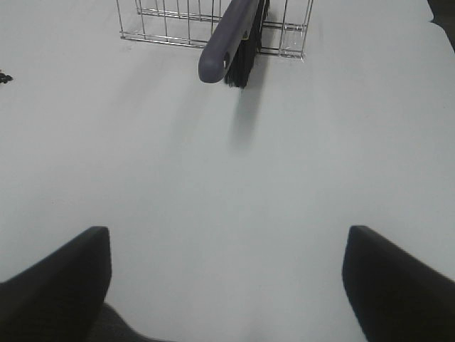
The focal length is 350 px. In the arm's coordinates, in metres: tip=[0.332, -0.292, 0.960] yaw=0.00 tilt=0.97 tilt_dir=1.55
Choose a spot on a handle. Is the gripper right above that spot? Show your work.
Handle: pixel (234, 25)
Where the gripper would land: below the image
Error right in the image ≈ 0.016 m
Error up in the image ≈ 0.293 m
Image right, in the arm's axes = (cos(yaw), sin(yaw)) = (cos(0.00), sin(0.00)) = (1.000, 0.000)
Image up, in the arm's axes = (-sin(yaw), cos(yaw)) = (0.000, 1.000)
Move = error right × image right + error up × image up = 0.016 × (1.000, 0.000) + 0.293 × (0.000, 1.000) = (0.016, 0.293) m
Target = tip + move = (0.332, -0.292) + (0.016, 0.293) = (0.348, 0.001) m
Length of the move = √(0.016² + 0.293²) = 0.293 m
Lined up (within 0.02 m)? 0.293 ≥ 0.02, so no
